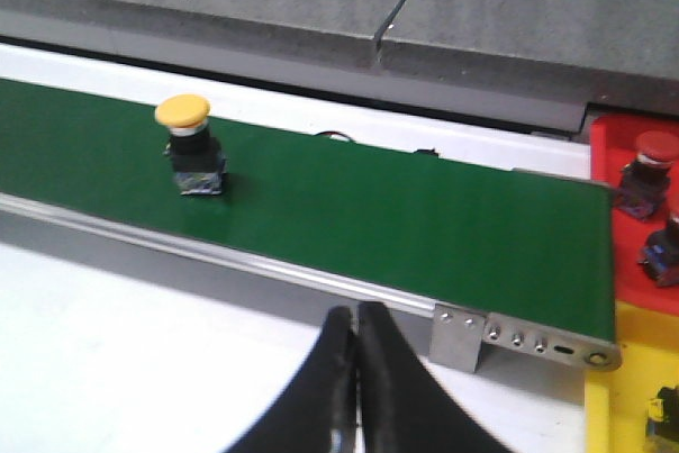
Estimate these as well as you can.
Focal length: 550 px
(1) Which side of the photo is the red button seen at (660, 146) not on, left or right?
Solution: left
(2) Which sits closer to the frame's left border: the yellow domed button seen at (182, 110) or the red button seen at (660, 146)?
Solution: the yellow domed button
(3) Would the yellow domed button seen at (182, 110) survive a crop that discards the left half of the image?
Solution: no
